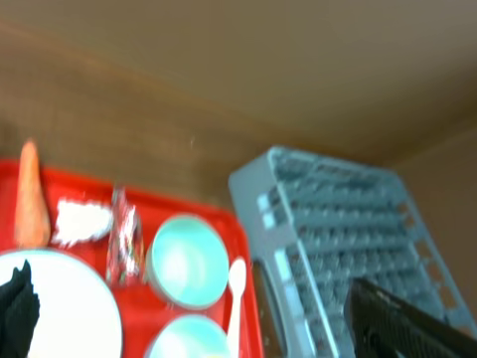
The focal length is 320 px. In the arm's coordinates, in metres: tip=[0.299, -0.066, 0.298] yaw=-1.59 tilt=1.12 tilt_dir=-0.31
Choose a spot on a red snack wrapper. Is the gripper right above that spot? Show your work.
Red snack wrapper: at (125, 254)
Going straight down, the gripper lands: below the image
Offset right in the image ≈ 0.087 m
Offset up in the image ≈ 0.127 m
Image right, in the arm's axes = (cos(yaw), sin(yaw)) = (cos(-1.59), sin(-1.59)) = (-0.019, -1.000)
Image up, in the arm's axes = (-sin(yaw), cos(yaw)) = (1.000, -0.019)
Move = offset right × image right + offset up × image up = 0.087 × (-0.019, -1.000) + 0.127 × (1.000, -0.019) = (0.125, -0.089) m
Target = tip + move = (0.299, -0.066) + (0.125, -0.089) = (0.424, -0.155) m
Distance to move = √(0.125² + (-0.089)²) = 0.153 m
Lined up (within 0.02 m)? 0.153 ≥ 0.02, so no
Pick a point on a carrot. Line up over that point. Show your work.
Carrot: at (33, 218)
Going straight down, the gripper lands: below the image
Offset right in the image ≈ -0.034 m
Offset up in the image ≈ 0.135 m
Image right, in the arm's axes = (cos(yaw), sin(yaw)) = (cos(-1.59), sin(-1.59)) = (-0.019, -1.000)
Image up, in the arm's axes = (-sin(yaw), cos(yaw)) = (1.000, -0.019)
Move = offset right × image right + offset up × image up = -0.034 × (-0.019, -1.000) + 0.135 × (1.000, -0.019) = (0.136, 0.031) m
Target = tip + move = (0.299, -0.066) + (0.136, 0.031) = (0.435, -0.035) m
Distance to move = √(0.136² + 0.031²) = 0.139 m
Already lined up (within 0.02 m)? 0.139 ≥ 0.02, so no
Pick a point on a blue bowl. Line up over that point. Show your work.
Blue bowl: at (187, 257)
Going straight down, the gripper lands: below the image
Offset right in the image ≈ 0.183 m
Offset up in the image ≈ 0.145 m
Image right, in the arm's axes = (cos(yaw), sin(yaw)) = (cos(-1.59), sin(-1.59)) = (-0.019, -1.000)
Image up, in the arm's axes = (-sin(yaw), cos(yaw)) = (1.000, -0.019)
Move = offset right × image right + offset up × image up = 0.183 × (-0.019, -1.000) + 0.145 × (1.000, -0.019) = (0.142, -0.186) m
Target = tip + move = (0.299, -0.066) + (0.142, -0.186) = (0.441, -0.252) m
Distance to move = √(0.142² + (-0.186)²) = 0.234 m
Already lined up (within 0.02 m)? 0.234 ≥ 0.02, so no
